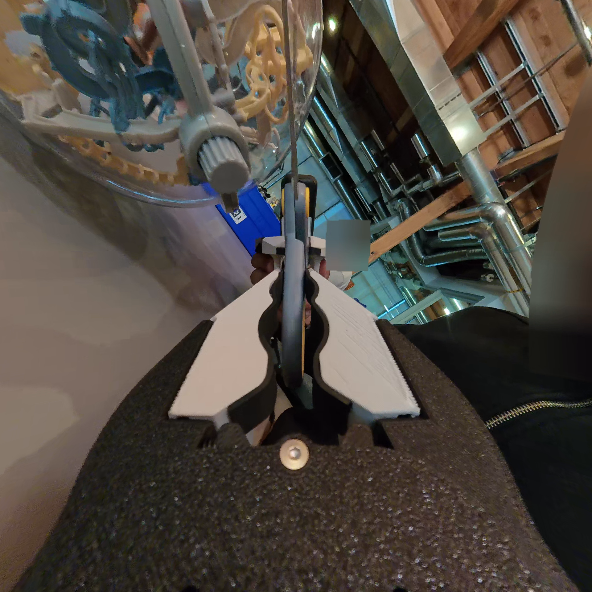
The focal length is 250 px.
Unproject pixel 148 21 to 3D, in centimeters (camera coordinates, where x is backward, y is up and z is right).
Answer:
(-8.3, 9.2, -4.9)

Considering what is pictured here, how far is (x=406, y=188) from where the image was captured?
404.3 centimetres

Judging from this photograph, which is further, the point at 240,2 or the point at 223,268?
the point at 223,268

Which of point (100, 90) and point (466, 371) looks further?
point (466, 371)

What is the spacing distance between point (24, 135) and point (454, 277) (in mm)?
4724

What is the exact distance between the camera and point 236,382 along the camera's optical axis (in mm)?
71

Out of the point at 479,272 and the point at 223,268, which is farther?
the point at 479,272

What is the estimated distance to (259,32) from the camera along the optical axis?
0.101 meters

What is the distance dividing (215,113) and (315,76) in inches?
3.40

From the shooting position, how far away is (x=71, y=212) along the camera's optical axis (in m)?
0.144

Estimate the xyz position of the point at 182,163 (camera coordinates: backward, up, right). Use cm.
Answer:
(-13.5, 7.2, -6.1)

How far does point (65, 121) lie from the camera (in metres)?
0.110

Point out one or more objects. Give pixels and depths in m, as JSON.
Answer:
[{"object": "scissors handle", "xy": [292, 320], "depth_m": 0.120}]

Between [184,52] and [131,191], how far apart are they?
0.330ft

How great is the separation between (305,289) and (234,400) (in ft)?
0.239

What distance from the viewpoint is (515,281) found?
2.583 meters

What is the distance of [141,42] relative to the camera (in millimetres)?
88

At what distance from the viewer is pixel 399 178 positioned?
4278 millimetres
